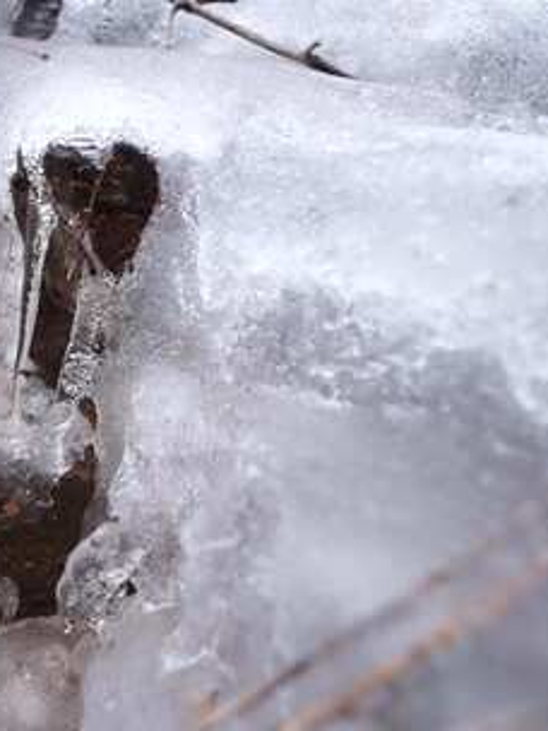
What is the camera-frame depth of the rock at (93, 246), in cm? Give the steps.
Opposite edges: (51, 146), (57, 384)
True size across the line of sight ≈ 10.7 cm
Apparent size = √((57 − 51)² + (384 − 146)²) = 238 px
Focal length ≈ 1440 px
Distance = focal length × true size / apparent size = 1440 × 10.7 / 238 = 64.7 cm
